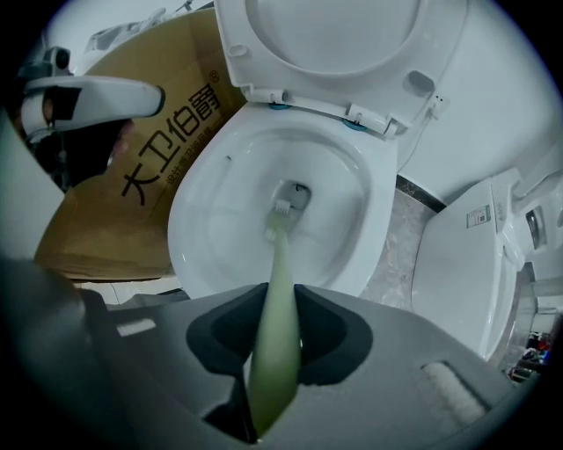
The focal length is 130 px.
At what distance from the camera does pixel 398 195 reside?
0.569m

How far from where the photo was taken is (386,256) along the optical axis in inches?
19.76

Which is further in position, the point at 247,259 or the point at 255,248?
the point at 255,248

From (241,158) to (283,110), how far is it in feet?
0.480

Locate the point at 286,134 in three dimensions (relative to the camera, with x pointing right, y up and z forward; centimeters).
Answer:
(1.2, 19.8, 27.3)

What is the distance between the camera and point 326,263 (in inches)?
9.29

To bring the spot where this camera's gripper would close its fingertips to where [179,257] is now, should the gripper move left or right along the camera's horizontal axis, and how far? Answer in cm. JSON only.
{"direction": "left", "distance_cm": 15.9}

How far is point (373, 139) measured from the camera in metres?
0.201

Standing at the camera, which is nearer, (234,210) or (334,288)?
(334,288)

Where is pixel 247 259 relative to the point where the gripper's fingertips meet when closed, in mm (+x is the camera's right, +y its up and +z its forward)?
(-63, -26, 159)

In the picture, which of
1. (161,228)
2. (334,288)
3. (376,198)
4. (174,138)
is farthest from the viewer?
(161,228)

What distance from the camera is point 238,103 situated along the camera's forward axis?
0.331 m

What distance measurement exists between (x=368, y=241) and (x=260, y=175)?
0.962 ft

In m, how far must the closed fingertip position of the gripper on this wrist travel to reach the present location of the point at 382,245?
0.157

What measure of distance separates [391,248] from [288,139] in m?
0.625

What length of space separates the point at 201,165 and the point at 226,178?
0.071 m

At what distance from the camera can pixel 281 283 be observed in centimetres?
10.8

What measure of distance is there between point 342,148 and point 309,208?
18.0cm

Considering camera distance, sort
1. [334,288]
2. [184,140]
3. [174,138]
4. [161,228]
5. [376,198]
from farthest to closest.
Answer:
1. [161,228]
2. [184,140]
3. [174,138]
4. [376,198]
5. [334,288]

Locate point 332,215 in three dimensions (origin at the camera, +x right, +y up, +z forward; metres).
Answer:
(0.119, 0.014, 0.301)

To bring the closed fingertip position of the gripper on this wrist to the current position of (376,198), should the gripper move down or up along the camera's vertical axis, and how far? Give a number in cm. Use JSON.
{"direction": "up", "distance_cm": 8.9}

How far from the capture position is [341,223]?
0.267m

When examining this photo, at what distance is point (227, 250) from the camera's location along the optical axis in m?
0.262

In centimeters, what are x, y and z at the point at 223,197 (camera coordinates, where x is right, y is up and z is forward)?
(-13.4, 5.7, 29.5)

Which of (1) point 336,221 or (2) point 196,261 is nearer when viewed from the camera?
(2) point 196,261

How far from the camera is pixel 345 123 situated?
0.210 metres

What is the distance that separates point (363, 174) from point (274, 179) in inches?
9.35
